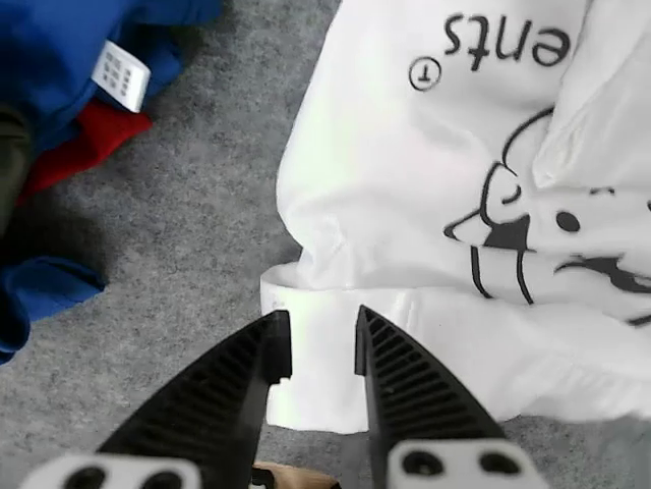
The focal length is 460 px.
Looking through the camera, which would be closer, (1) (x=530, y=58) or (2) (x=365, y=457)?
(1) (x=530, y=58)

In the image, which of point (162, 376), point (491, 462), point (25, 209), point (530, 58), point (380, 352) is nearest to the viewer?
point (491, 462)

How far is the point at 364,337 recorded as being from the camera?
11.6 cm

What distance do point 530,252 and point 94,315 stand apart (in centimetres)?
20.0

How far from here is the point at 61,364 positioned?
9.10 inches

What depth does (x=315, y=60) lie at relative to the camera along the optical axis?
17.3 centimetres

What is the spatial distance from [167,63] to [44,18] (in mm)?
44

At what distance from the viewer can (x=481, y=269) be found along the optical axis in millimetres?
199

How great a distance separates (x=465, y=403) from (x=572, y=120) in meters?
0.13

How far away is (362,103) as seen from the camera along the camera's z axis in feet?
0.56

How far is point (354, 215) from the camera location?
0.601 ft

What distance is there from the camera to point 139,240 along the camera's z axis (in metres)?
0.20

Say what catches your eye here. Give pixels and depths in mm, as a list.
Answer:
- blue garment (60, 41): 125 mm
- red garment (85, 152): 176 mm

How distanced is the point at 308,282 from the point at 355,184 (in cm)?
4.6

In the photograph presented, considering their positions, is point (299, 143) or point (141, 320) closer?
point (299, 143)

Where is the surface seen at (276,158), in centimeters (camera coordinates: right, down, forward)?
(-1.6, -3.3, 18.8)

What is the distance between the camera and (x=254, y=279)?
21.1cm

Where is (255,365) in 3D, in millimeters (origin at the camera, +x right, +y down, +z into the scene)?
(-13, 29, 106)
